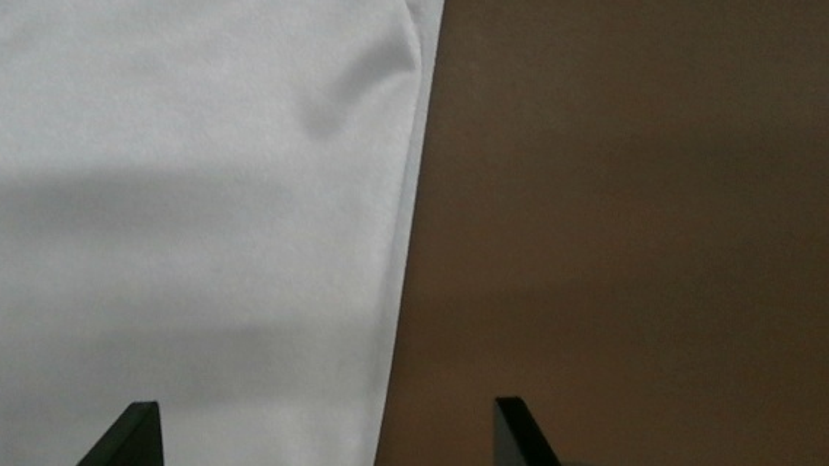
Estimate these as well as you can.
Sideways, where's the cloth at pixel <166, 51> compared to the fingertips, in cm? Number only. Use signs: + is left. 7
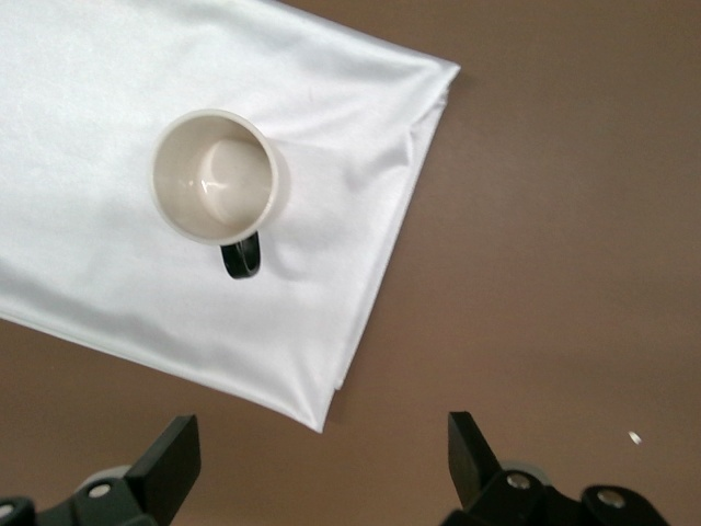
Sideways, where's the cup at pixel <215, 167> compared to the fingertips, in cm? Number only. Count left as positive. 11
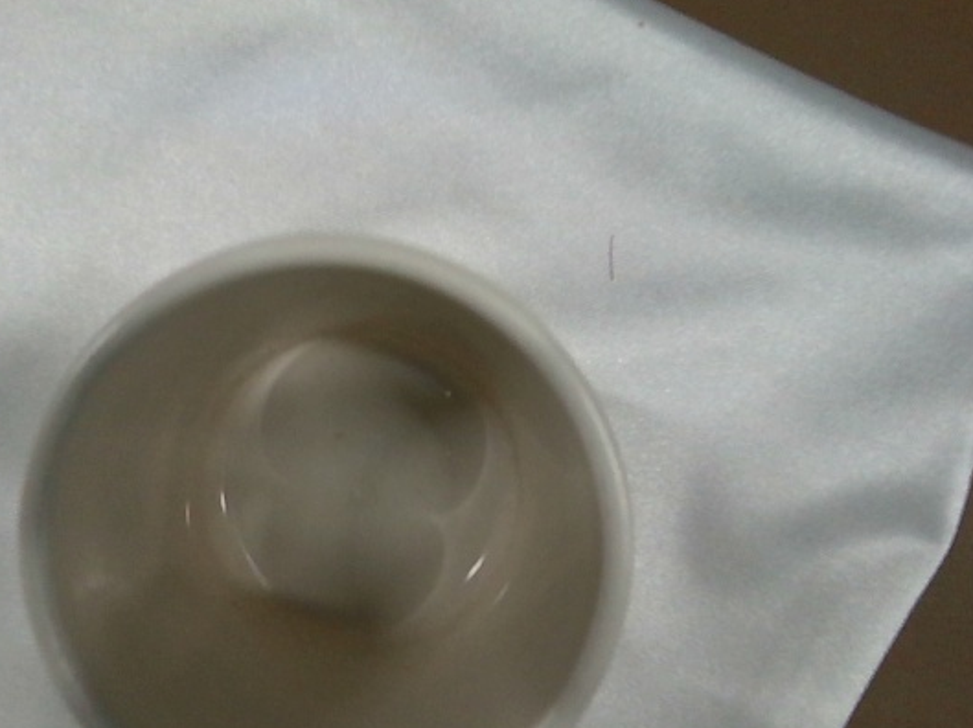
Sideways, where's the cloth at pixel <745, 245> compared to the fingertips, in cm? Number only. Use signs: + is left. -10
